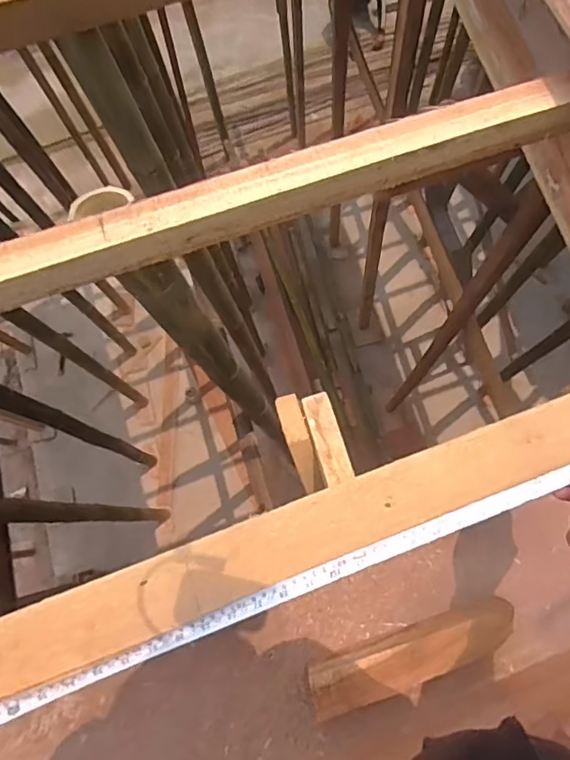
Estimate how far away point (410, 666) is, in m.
0.600
